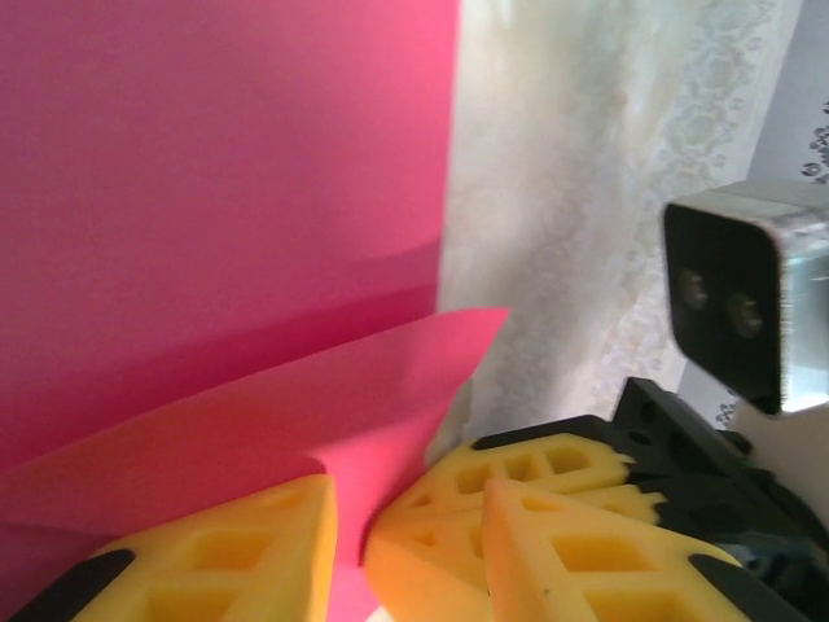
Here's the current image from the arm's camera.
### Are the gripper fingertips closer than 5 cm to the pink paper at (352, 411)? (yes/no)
yes

